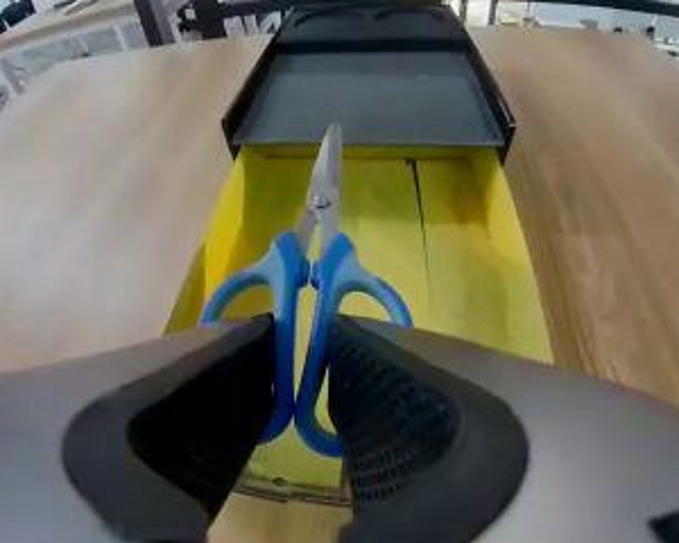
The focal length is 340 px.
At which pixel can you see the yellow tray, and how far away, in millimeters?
(453,240), 235 millimeters

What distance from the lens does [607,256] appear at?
0.22 m

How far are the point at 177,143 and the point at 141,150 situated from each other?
42 mm

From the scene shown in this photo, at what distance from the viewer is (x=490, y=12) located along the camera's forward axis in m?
4.49

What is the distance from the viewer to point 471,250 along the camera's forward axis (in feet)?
0.76

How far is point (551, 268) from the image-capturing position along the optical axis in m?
0.22

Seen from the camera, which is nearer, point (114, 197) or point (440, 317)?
point (440, 317)

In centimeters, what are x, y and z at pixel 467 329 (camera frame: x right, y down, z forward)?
(7.4, 3.6, 20.6)

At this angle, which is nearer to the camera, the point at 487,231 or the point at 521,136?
the point at 487,231

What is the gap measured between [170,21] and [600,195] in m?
0.82

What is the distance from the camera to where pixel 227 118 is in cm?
20.7

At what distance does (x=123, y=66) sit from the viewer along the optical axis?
434 mm

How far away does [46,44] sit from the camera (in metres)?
0.75

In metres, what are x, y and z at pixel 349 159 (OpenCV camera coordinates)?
(0.009, -0.092, 0.275)

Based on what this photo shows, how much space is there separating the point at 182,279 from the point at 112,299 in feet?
0.18

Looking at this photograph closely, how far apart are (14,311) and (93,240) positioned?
88mm

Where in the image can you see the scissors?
(313, 259)

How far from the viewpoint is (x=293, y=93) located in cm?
24.4
